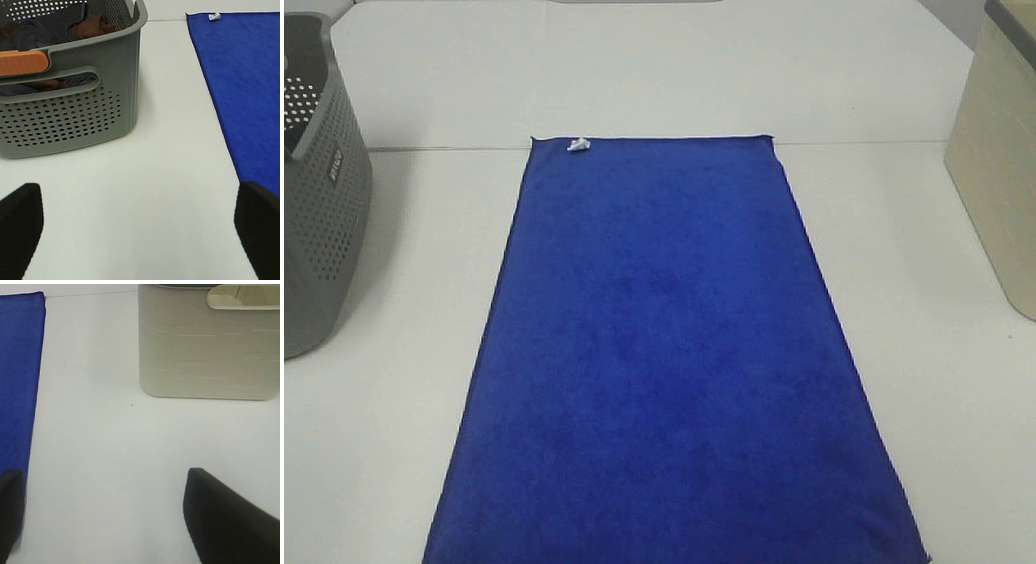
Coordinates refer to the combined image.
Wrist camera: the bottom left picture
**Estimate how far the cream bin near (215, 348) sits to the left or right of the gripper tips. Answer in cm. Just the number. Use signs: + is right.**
15.1

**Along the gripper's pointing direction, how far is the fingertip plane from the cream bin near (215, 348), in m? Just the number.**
0.284

